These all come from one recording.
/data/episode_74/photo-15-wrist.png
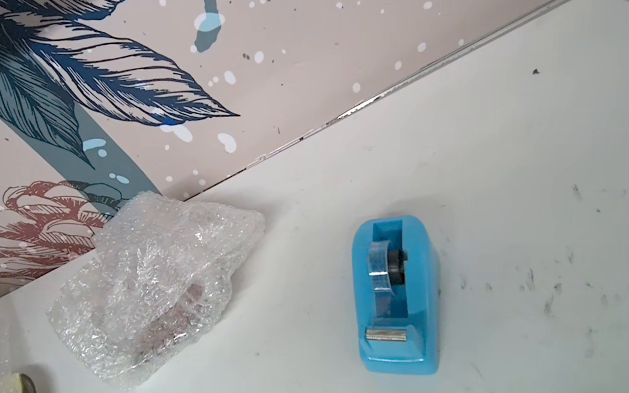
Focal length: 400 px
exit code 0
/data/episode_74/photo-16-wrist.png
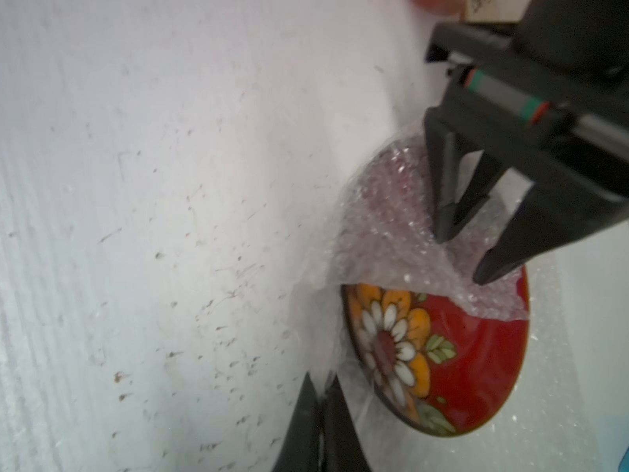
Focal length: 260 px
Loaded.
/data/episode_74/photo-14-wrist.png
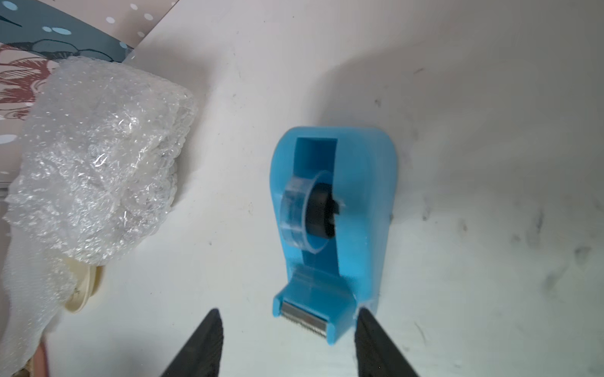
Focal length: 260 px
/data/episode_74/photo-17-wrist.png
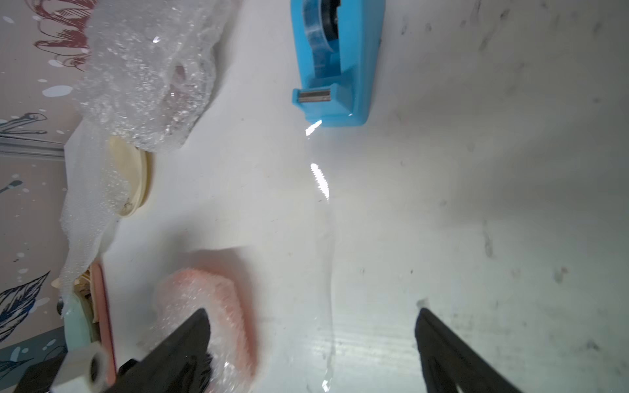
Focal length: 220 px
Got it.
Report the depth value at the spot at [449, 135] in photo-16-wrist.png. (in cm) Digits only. 10.9
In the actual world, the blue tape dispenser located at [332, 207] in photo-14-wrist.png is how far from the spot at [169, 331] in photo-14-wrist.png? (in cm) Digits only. 23.7
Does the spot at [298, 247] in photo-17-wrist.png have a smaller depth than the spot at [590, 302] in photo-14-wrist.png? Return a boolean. false
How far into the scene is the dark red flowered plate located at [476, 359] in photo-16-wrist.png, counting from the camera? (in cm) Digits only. 16.4
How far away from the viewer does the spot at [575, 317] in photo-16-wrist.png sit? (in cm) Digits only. 26.2
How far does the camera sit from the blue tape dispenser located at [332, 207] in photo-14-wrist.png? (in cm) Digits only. 11.9
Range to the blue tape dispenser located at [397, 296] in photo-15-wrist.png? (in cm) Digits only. 29.2
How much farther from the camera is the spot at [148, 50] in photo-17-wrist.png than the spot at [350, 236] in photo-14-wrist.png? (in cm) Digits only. 10.7
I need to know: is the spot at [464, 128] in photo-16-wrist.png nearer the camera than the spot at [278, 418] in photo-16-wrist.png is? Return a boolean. true
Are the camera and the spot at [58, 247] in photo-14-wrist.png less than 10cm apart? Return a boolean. false
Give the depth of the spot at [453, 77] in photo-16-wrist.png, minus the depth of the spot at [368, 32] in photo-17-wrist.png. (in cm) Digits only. -5.2
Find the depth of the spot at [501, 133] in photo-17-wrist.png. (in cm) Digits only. 13.1
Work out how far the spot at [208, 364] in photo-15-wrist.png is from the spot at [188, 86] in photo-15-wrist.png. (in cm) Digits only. 28.0
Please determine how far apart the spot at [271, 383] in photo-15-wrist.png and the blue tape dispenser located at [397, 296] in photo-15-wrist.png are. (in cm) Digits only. 11.9
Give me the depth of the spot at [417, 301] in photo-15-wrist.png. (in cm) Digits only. 28.4
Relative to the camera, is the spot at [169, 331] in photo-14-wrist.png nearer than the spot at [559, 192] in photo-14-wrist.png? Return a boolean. false
